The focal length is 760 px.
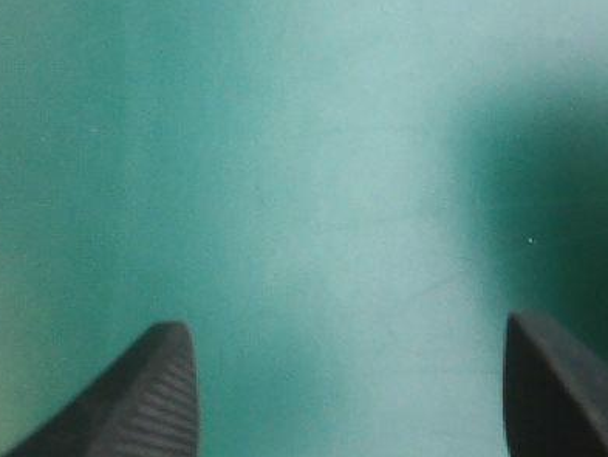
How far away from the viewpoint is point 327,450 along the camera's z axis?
9.90 inches

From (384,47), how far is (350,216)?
0.063 meters

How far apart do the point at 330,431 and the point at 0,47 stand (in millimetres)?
165

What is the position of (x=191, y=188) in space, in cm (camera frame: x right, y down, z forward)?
(-3.7, -1.4, 25.6)

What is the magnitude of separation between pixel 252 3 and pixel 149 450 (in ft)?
0.650

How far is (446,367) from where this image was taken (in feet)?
0.849

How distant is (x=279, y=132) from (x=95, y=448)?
186 mm

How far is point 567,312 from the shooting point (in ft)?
0.875

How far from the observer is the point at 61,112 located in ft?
0.832

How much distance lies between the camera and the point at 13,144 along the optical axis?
251 mm

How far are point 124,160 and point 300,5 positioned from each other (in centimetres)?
8.2

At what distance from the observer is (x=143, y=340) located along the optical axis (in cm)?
11.2

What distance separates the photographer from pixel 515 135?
0.272 meters

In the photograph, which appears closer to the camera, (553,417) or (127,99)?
(553,417)

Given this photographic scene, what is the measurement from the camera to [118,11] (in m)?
0.260

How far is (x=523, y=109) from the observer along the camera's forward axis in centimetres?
27.4

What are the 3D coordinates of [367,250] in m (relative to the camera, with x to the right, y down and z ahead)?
(0.022, 0.007, 0.260)

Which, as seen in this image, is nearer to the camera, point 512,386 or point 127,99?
point 512,386

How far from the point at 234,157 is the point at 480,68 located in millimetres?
95

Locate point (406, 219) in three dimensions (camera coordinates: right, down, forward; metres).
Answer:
(0.035, -0.003, 0.263)

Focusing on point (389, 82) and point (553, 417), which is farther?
point (389, 82)
